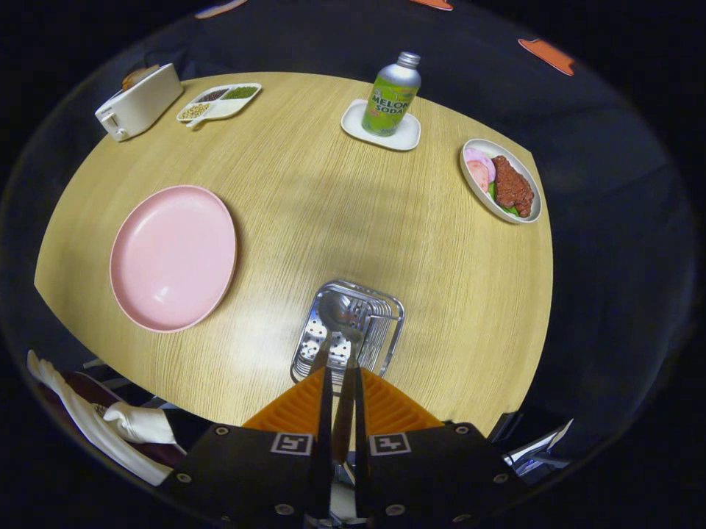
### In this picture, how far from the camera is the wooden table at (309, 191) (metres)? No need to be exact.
0.32 metres from the camera.

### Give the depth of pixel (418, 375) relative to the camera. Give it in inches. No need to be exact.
Maybe 11 inches.

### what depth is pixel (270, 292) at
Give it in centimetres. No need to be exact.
Approximately 28 centimetres.

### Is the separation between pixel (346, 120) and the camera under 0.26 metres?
nope

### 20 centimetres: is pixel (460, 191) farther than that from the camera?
yep

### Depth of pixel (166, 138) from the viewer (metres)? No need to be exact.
Depth: 0.30 metres.

